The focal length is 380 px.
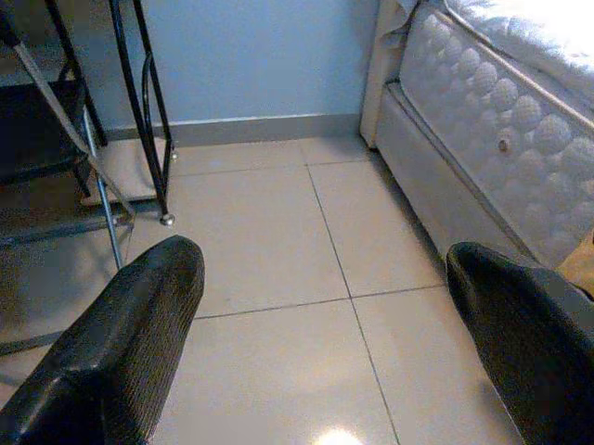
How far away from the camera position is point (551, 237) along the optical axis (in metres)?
0.581

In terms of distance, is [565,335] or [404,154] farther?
[404,154]

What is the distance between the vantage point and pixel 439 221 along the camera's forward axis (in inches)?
35.57

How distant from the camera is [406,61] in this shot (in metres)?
0.995

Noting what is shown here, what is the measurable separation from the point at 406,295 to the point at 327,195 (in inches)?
15.42

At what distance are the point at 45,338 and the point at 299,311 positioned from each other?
552 mm

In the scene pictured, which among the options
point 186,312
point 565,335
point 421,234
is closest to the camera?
point 565,335

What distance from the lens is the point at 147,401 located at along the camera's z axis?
0.066 metres

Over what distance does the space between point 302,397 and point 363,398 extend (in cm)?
12.0

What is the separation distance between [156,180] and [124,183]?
18.1cm

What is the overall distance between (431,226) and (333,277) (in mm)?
278

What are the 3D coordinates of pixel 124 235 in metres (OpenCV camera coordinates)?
(-0.466, 0.045, 1.013)

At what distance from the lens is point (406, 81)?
100.5 cm

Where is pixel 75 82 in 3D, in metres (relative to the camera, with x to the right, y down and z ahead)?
(-0.470, -0.289, 0.792)

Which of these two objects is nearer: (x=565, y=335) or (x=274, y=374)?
(x=565, y=335)

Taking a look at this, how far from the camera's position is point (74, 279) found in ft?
2.965

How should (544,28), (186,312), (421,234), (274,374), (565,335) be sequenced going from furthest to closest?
(421,234)
(274,374)
(544,28)
(186,312)
(565,335)

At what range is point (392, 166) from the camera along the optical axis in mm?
1126

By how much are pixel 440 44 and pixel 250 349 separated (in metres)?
0.786

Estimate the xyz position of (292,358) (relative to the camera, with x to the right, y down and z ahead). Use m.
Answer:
(-0.009, 0.293, 0.786)

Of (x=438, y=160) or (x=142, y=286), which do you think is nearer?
(x=142, y=286)

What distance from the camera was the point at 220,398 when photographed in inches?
28.71

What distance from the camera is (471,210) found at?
2.553ft
